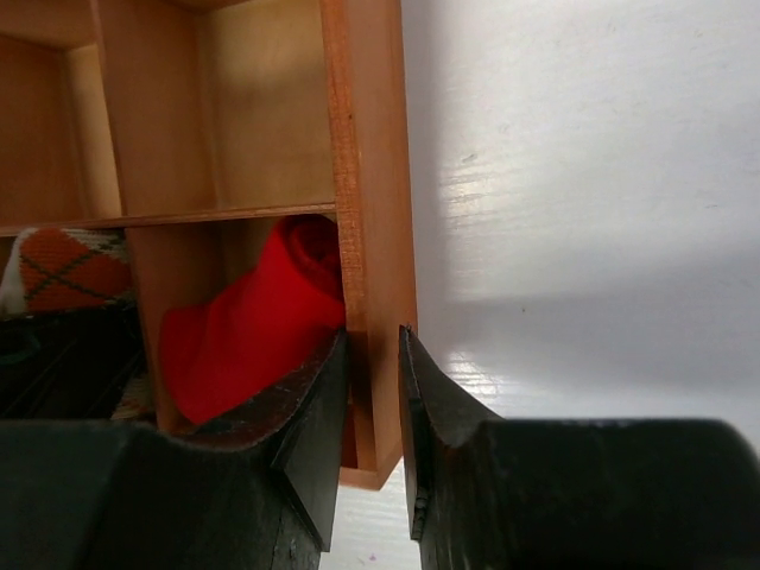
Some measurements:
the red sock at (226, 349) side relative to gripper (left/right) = left
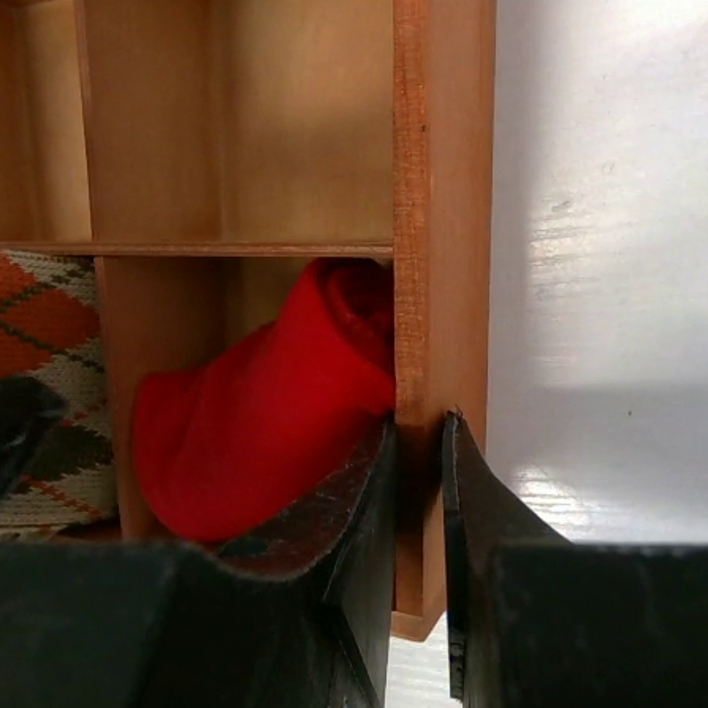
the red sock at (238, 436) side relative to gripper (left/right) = left
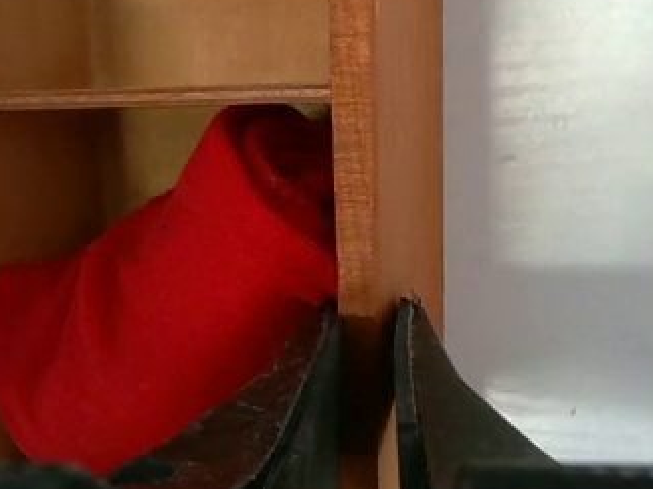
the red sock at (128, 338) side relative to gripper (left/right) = left
